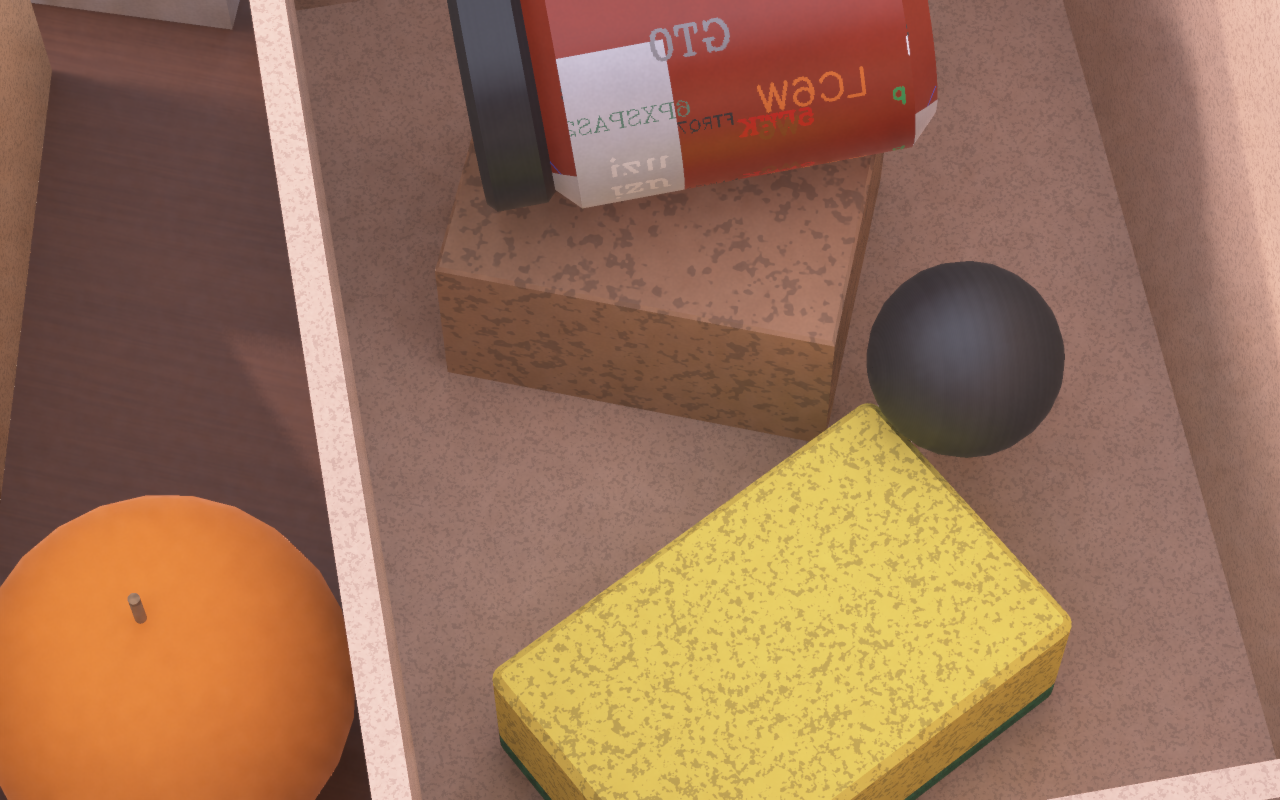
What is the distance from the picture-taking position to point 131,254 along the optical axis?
31.21 inches

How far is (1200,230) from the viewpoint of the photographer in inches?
28.43

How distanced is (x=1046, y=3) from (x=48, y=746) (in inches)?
12.37

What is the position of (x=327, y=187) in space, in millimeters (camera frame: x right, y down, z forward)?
(-75, -51, 797)

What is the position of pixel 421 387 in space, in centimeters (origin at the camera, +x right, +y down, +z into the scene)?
(-5.1, -0.3, 77.3)

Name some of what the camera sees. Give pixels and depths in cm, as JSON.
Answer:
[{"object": "ball", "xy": [965, 359], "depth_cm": 70.0}]

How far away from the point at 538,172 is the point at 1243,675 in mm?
195

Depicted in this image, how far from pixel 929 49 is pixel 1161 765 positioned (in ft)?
0.55

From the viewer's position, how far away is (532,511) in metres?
0.76

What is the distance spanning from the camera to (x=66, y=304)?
787mm

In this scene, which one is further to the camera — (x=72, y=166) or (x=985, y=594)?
(x=72, y=166)

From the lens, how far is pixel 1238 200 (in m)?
0.69

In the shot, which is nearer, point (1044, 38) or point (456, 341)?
point (456, 341)

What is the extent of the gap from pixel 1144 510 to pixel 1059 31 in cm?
13.0

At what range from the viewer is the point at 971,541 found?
0.71 m

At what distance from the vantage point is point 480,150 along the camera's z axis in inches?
27.24

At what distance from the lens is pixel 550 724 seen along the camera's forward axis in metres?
0.69

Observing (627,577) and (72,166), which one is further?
(72,166)
